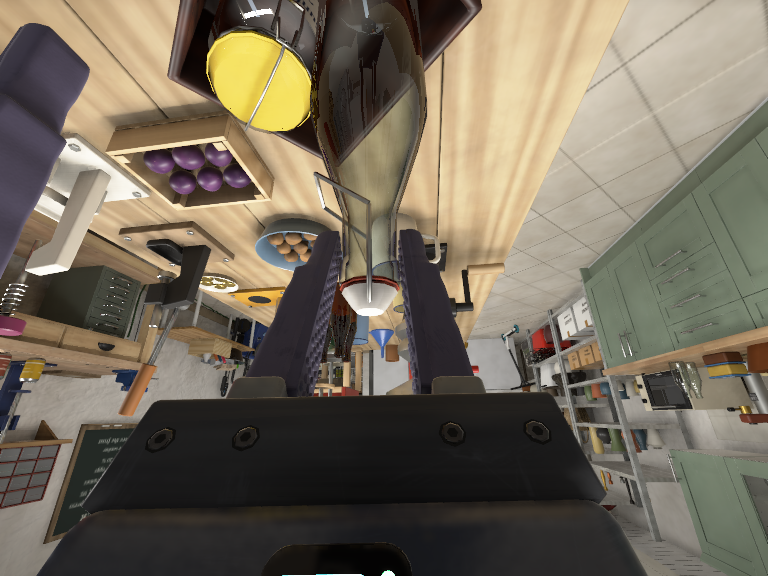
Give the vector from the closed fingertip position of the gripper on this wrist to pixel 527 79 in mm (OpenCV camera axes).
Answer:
(183, -232, 217)

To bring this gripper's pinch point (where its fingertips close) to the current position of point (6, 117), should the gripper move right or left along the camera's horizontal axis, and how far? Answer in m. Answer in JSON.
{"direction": "left", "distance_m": 0.105}

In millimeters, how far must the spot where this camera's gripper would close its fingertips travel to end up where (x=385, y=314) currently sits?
1095

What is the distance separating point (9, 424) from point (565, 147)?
10.019 ft

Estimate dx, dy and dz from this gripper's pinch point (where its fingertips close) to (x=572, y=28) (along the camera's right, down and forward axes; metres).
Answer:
(0.208, -0.253, 0.167)

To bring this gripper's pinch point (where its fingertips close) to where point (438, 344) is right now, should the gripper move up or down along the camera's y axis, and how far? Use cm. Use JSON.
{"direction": "down", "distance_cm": 3.9}

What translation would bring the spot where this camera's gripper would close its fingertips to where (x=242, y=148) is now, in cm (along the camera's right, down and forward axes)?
(-19.0, -17.2, 27.1)

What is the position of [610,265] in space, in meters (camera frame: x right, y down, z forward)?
(1.665, -0.165, 2.304)

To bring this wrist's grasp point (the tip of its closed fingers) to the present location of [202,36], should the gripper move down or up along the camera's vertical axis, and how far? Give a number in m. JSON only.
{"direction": "up", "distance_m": 0.214}

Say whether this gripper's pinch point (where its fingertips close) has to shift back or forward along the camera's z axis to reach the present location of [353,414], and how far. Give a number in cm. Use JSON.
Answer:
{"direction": "back", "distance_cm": 10.7}

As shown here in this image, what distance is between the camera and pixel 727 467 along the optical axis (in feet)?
5.781

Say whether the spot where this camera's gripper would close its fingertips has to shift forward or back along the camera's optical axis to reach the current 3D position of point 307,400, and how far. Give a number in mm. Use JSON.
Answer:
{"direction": "back", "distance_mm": 104}

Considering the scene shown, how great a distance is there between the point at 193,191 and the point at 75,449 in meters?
2.746

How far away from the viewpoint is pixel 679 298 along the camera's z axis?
170.5cm

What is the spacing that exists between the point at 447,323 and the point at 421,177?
48.7cm

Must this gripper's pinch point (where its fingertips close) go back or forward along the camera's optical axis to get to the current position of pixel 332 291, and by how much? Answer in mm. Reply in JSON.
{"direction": "back", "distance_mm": 35}

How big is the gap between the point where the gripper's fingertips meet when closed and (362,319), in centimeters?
94.7

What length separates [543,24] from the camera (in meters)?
0.330

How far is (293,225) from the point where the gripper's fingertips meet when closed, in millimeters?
501

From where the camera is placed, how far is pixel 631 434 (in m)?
2.550
